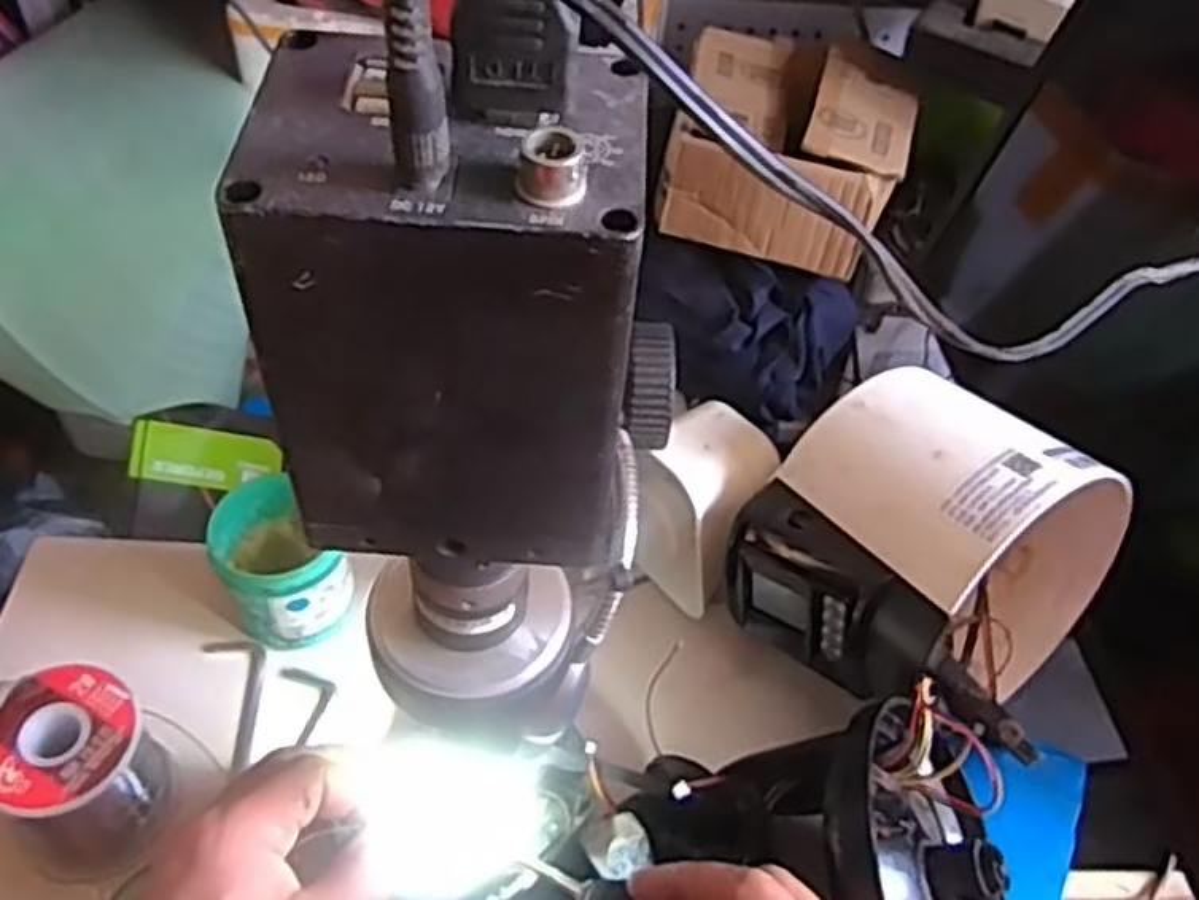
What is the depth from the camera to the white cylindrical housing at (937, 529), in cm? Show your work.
Edges: (844, 394), (1075, 624)
Actual span across the view ≈ 14.9 cm
Span in the image = √((1075 − 844)² + (624 − 394)²) = 326 px
Focal length ≈ 1060 px
Distance from the camera = focal length × actual span / span in the image = 1060 × 14.9 / 326 = 48.4 cm
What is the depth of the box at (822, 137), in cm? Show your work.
Edges: (675, 113), (904, 174)
Actual span across the view ≈ 22.6 cm
Span in the image = √((904 − 675)² + (174 − 113)²) = 237 px
Distance from the camera = focal length × actual span / span in the image = 1060 × 22.6 / 237 = 101.1 cm
